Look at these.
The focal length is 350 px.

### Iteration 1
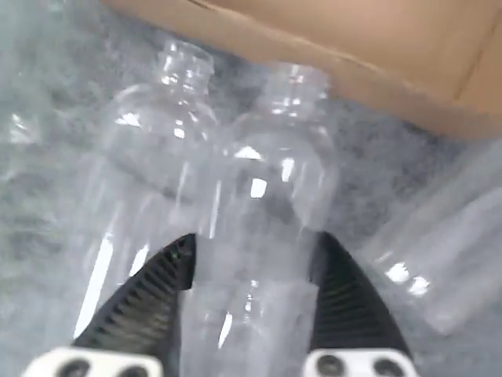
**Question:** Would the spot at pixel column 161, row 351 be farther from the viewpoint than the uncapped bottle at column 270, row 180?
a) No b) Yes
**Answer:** a)

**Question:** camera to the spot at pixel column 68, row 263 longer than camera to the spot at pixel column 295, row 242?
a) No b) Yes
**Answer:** b)

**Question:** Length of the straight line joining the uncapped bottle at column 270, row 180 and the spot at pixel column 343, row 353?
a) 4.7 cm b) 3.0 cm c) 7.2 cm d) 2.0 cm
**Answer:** c)

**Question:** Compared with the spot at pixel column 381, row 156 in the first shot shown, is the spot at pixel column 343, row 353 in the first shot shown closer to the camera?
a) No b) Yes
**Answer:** b)

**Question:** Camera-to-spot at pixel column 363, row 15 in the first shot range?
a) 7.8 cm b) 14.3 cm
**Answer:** b)


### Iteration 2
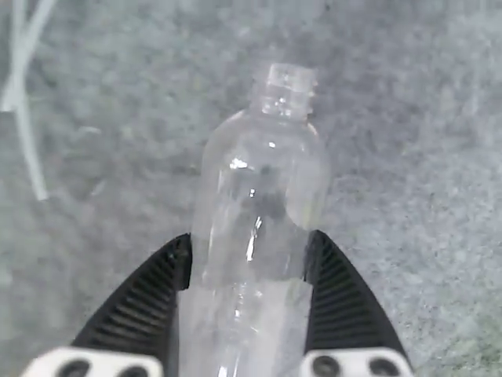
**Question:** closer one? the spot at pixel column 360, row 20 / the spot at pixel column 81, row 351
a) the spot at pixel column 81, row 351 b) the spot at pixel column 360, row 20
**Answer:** a)

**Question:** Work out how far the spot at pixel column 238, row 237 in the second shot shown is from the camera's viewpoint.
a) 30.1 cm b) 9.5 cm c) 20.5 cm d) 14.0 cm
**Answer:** d)

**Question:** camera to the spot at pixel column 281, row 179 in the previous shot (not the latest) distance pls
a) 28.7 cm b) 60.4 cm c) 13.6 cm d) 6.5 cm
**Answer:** c)


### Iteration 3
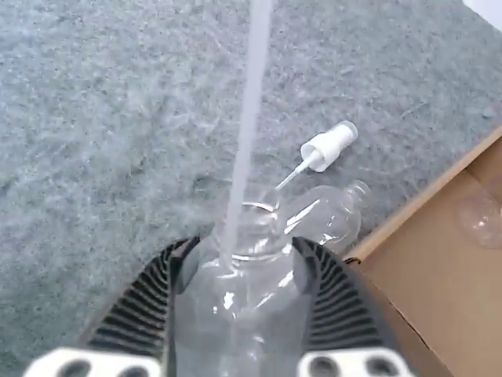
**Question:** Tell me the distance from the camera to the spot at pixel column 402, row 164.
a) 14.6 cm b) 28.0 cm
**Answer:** b)

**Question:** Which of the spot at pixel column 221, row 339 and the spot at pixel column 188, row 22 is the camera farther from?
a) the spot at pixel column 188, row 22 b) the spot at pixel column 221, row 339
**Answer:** a)

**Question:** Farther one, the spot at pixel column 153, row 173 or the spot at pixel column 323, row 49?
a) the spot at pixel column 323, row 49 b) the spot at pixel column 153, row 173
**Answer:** a)

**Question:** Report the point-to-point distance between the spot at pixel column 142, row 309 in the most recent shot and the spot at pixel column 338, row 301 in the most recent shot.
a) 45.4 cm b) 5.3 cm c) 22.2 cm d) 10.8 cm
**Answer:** b)


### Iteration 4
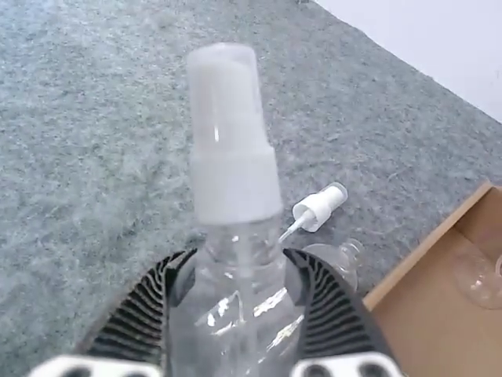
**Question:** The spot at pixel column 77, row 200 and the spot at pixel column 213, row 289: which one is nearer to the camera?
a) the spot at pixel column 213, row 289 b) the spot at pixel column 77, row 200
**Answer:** a)

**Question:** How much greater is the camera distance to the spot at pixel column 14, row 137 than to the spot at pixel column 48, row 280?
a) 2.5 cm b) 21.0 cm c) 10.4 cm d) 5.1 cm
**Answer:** d)

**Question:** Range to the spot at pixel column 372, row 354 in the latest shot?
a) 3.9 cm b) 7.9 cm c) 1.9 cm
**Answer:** b)

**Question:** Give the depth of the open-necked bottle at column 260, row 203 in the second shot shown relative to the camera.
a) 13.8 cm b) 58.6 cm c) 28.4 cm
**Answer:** a)

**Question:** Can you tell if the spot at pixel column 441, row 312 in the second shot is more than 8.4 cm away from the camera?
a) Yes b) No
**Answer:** a)

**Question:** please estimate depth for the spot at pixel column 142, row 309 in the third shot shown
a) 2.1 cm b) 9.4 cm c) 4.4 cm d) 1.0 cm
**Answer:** b)

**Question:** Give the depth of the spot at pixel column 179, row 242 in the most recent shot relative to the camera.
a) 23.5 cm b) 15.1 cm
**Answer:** a)

